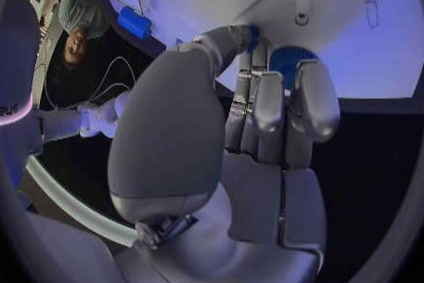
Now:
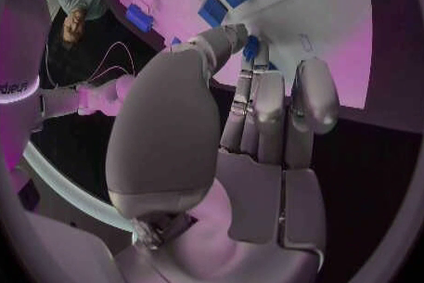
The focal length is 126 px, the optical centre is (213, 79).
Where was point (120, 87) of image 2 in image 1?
[119, 105]
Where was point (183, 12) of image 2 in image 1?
out of view
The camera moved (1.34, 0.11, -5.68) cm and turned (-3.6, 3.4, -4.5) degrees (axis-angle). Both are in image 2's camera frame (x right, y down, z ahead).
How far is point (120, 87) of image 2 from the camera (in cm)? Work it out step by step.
Same point in image 1: (119, 105)
Lens distortion: too large to triangulate
Estimated depth ≈ 33.6 cm
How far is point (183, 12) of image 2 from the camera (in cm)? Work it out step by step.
Same point in image 1: out of view, so can't triangulate
Estimated depth ≈ 16.9 cm
